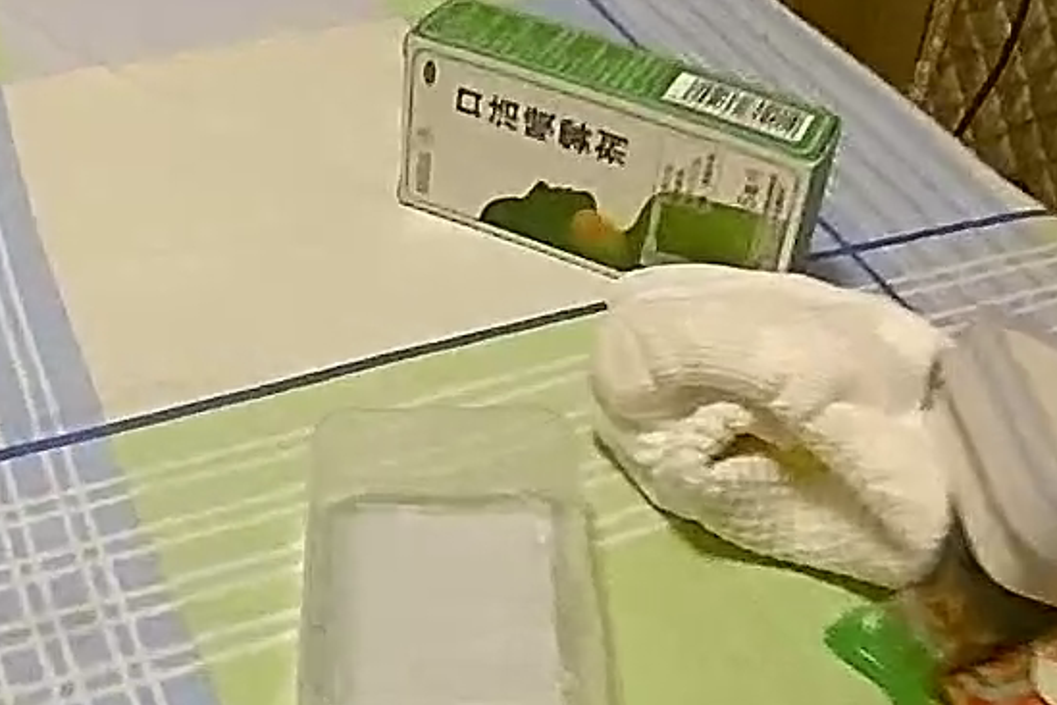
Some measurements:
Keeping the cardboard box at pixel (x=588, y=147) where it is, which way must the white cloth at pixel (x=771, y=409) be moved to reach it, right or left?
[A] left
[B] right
[A]
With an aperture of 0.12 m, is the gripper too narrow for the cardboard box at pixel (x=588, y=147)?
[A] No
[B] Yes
[A]
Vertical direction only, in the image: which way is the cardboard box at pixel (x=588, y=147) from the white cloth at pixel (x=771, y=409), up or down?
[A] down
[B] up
[B]
